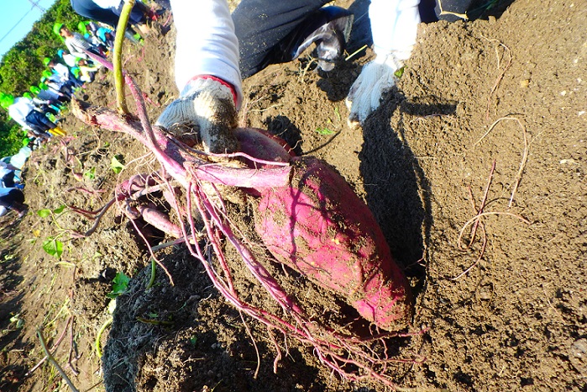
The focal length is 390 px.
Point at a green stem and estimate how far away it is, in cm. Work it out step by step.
Position in the image: (100, 336)
Endpoints: (98, 357), (108, 317)
Size in pixels = √((108 - 98)² + (357 - 317)²) = 41 px
True size ≈ 7.1 cm
Distance = focal length × true size / size in pixels = 390 × 7.1 / 41 = 67.5 cm
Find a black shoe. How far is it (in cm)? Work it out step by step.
Position in the image: (318, 34)
Endpoints: (274, 59), (353, 18)
Size in pixels = √((353 - 274)² + (59 - 18)²) = 89 px
True size ≈ 19.9 cm
Distance = focal length × true size / size in pixels = 390 × 19.9 / 89 = 87.2 cm
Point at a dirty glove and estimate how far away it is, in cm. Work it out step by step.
Position in the image: (203, 114)
Endpoints: (177, 98), (235, 138)
Size in pixels = √((235 - 177)² + (138 - 98)²) = 70 px
True size ≈ 8.7 cm
Distance = focal length × true size / size in pixels = 390 × 8.7 / 70 = 48.5 cm
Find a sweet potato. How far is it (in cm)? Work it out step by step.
Position in the image: (332, 241)
Endpoints: (284, 188), (403, 317)
Size in pixels = √((403 - 284)² + (317 - 188)²) = 176 px
True size ≈ 20.2 cm
Distance = focal length × true size / size in pixels = 390 × 20.2 / 176 = 44.8 cm
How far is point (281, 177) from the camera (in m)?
0.40
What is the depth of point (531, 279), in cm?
38.5
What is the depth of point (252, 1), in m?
0.88
